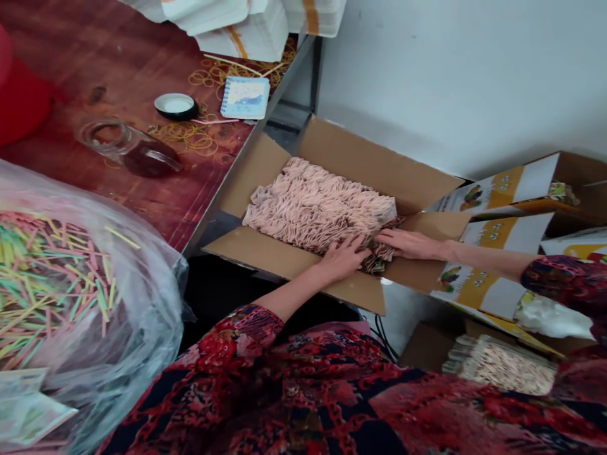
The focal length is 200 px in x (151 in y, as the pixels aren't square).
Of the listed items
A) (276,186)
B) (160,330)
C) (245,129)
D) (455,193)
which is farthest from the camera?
(455,193)

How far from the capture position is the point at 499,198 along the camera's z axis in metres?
0.674

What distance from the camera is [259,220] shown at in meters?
0.492

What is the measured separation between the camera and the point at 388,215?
530mm

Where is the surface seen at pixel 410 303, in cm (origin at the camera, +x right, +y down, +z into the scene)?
(55.6, 52.0, 97.3)

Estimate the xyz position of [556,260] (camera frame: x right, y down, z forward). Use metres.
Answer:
(0.320, 0.056, 0.219)

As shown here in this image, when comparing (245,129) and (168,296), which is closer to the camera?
(168,296)

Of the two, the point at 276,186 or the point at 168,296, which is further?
the point at 276,186

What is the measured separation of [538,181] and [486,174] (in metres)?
0.351

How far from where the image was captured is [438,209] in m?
1.043

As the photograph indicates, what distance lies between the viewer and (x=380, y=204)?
0.500 metres

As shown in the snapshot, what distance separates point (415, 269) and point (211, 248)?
40.8cm

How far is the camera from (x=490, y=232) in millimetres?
681

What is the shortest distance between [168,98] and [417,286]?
25.36 inches

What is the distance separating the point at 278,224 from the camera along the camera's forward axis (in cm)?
48.2

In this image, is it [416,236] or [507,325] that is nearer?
[416,236]

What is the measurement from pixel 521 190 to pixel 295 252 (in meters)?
0.817

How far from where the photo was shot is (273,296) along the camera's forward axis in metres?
0.298

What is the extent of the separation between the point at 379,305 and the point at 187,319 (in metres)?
0.346

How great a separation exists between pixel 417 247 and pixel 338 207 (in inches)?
8.93

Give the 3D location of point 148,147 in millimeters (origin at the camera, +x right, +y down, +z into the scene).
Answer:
(-217, -151, 300)

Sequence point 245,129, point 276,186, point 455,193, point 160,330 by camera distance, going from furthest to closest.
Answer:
point 455,193
point 276,186
point 245,129
point 160,330

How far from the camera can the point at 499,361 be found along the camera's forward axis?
0.597m
